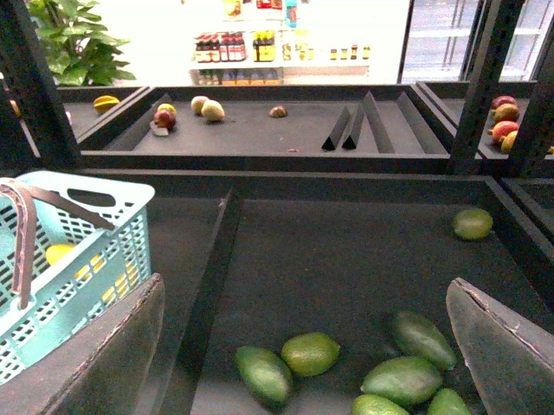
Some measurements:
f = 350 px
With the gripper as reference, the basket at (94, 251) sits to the left.
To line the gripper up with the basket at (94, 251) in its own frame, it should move 9.8 inches to the left and 7.9 inches down.
